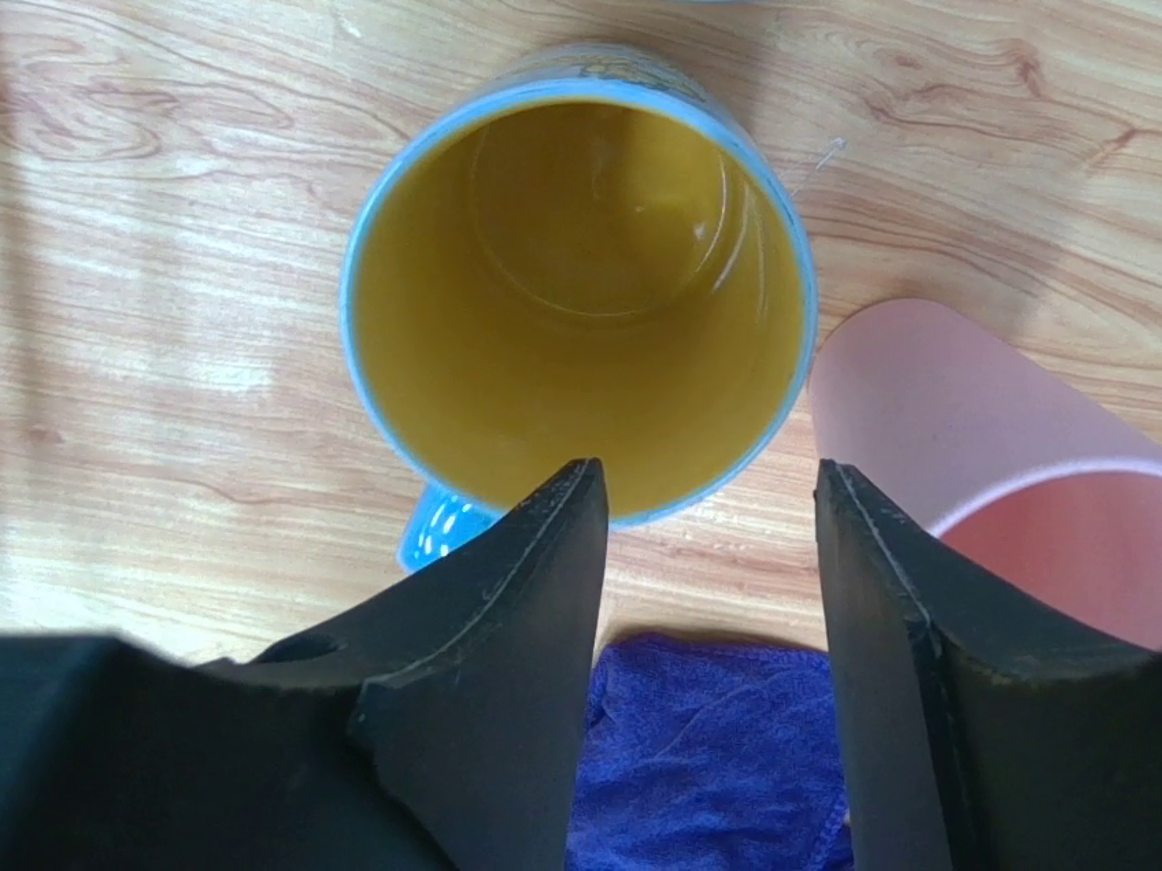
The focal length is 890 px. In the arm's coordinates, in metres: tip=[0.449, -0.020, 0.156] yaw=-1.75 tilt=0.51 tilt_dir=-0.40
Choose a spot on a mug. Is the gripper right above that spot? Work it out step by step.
Mug: at (580, 307)
Spot straight below the gripper: (662, 275)
Offset right in the image ≈ -0.025 m
Offset up in the image ≈ -0.009 m
Image right, in the arm's axes = (cos(yaw), sin(yaw)) = (cos(-1.75), sin(-1.75)) = (-0.178, -0.984)
Image up, in the arm's axes = (-sin(yaw), cos(yaw)) = (0.984, -0.178)
Move = offset right × image right + offset up × image up = -0.025 × (-0.178, -0.984) + (-0.009) × (0.984, -0.178) = (-0.004, 0.026) m
New position = tip + move = (0.449, -0.020) + (-0.004, 0.026) = (0.445, 0.006) m
Distance to move = √((-0.004)² + 0.026²) = 0.026 m
Lined up (within 0.02 m)? 0.026 ≥ 0.02, so no
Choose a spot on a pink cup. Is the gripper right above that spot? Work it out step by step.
Pink cup: at (1135, 564)
Spot straight below the gripper: (662, 275)
Offset right in the image ≈ 0.111 m
Offset up in the image ≈ -0.055 m
Image right, in the arm's axes = (cos(yaw), sin(yaw)) = (cos(-1.75), sin(-1.75)) = (-0.178, -0.984)
Image up, in the arm's axes = (-sin(yaw), cos(yaw)) = (0.984, -0.178)
Move = offset right × image right + offset up × image up = 0.111 × (-0.178, -0.984) + (-0.055) × (0.984, -0.178) = (-0.074, -0.099) m
New position = tip + move = (0.449, -0.020) + (-0.074, -0.099) = (0.375, -0.119) m
Distance to move = √((-0.074)² + (-0.099)²) = 0.124 m
Lined up (within 0.02 m)? 0.124 ≥ 0.02, so no
